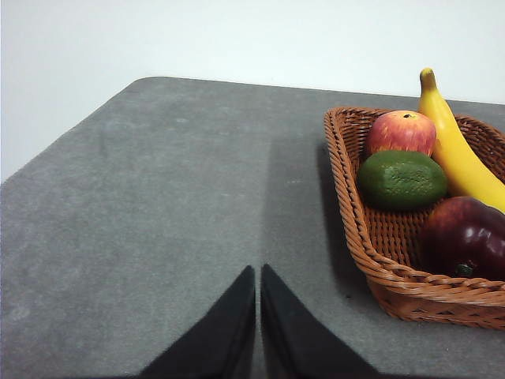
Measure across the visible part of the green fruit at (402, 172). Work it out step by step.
Real span ≈ 5.5 cm
Endpoints: (402, 151), (402, 210)
Span in the image = 210 - 151 = 59 px
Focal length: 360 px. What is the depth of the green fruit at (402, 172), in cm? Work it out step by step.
Distance from the camera = focal length × real span / span in the image = 360 × 5.5 / 59 = 33.6 cm
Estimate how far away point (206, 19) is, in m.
0.645
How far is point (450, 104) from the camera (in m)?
0.681
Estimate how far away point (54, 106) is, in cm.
73.9
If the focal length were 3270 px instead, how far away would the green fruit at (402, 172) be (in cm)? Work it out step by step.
Distance from the camera = focal length × real span / span in the image = 3270 × 5.5 / 59 = 304.8 cm
